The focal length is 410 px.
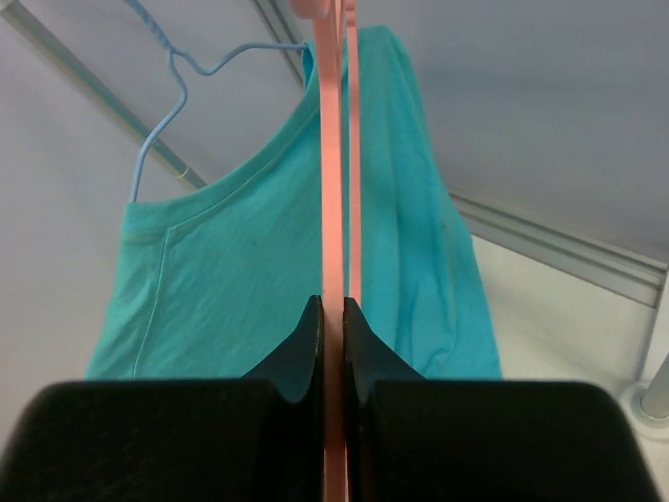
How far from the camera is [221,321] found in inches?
10.27

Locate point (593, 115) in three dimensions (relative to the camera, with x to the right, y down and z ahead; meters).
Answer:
(0.255, -0.140, 0.406)

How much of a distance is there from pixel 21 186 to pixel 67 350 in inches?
9.89

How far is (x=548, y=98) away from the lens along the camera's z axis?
42.2cm

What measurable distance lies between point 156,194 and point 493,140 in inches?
18.66

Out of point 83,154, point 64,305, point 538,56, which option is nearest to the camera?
point 538,56

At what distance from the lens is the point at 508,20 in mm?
380

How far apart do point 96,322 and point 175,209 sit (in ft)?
1.523

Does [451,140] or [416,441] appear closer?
[416,441]

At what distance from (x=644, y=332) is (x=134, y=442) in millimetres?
569

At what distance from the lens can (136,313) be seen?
0.783 ft

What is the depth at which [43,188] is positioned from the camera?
0.487 meters

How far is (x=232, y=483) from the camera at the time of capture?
34mm

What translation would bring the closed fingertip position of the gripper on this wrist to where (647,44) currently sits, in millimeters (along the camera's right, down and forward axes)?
(247, -187, 173)

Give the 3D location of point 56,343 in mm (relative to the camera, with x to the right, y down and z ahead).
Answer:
(-400, 125, 575)

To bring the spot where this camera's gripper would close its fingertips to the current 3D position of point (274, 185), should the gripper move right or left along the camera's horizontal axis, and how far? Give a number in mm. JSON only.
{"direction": "left", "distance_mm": 39}

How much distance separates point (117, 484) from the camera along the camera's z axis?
0.030 meters

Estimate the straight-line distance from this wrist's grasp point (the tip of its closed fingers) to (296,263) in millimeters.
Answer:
128

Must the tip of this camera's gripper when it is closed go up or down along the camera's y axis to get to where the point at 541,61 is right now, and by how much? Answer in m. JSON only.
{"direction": "up", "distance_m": 0.208}

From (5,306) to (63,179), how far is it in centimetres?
17.8

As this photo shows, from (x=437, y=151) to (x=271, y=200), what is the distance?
1.387 feet

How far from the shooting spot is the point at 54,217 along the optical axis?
0.509 m

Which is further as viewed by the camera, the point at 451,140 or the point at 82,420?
the point at 451,140

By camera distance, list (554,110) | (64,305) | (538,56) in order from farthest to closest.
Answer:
(64,305), (554,110), (538,56)

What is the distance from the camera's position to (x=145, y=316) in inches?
9.49

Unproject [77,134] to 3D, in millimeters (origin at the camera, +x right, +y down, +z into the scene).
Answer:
(-316, -147, 491)
